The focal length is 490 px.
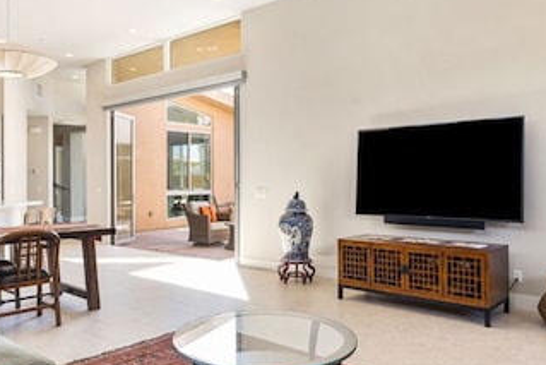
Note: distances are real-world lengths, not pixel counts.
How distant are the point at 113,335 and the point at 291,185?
3.01 m

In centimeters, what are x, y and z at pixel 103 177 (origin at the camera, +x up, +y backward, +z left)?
(9, -871, 312)

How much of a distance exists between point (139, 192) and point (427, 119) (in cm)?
798

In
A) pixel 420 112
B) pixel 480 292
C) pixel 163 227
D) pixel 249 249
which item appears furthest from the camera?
pixel 163 227

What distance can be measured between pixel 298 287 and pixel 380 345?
6.02 ft

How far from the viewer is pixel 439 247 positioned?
424 centimetres

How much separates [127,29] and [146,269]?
3.52m

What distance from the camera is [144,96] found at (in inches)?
307

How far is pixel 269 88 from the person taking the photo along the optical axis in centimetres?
617

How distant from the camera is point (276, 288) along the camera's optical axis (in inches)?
202

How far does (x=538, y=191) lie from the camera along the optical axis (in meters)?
4.32

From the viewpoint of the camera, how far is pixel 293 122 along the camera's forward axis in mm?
5963

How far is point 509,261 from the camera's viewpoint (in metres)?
4.44

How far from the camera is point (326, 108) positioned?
18.6ft

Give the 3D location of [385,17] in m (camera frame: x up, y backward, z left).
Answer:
(1.70, -5.18, -1.15)

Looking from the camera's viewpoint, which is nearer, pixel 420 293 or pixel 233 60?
pixel 420 293

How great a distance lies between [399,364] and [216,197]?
10389 millimetres

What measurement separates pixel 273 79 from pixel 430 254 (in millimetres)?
3003

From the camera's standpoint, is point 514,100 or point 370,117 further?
point 370,117

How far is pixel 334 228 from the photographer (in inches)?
221

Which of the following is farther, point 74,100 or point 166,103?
point 166,103

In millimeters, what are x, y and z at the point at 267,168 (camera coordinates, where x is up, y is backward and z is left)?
(171, -6217, 86)

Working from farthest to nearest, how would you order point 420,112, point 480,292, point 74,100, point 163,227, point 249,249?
point 163,227, point 74,100, point 249,249, point 420,112, point 480,292
